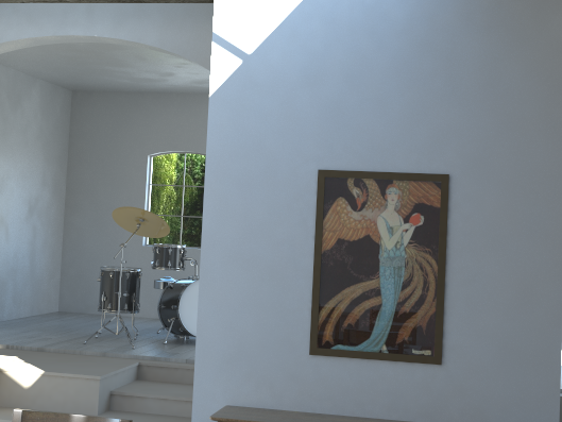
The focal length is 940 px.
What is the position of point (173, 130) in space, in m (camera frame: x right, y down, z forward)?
(-1.40, -1.06, 12.28)

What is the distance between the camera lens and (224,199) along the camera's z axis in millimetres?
5474

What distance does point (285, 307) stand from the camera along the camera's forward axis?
5386 mm

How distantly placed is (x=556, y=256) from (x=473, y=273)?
450 mm

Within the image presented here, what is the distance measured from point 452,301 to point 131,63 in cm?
593

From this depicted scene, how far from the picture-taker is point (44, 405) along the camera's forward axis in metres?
7.78

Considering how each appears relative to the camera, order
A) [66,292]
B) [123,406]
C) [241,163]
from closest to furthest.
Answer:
[241,163], [123,406], [66,292]

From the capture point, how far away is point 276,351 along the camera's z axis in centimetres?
539

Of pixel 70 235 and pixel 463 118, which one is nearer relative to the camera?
pixel 463 118

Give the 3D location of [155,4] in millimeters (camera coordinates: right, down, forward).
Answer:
(-929, -1529, 6937)

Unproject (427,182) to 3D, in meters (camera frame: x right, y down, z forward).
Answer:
(0.82, -0.16, 5.25)

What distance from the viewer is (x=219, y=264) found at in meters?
5.47

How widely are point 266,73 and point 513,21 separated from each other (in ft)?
4.66

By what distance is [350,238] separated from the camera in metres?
5.32

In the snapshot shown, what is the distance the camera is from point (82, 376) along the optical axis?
771 cm

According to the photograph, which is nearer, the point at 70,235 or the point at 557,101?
the point at 557,101

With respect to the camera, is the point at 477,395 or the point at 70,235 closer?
the point at 477,395

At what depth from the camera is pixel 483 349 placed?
5.17m

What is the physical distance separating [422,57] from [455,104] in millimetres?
324

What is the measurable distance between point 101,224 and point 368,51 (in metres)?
7.73

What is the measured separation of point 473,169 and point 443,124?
0.98 ft

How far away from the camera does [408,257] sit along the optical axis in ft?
17.2

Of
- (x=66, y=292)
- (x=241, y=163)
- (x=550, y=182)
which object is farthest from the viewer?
(x=66, y=292)
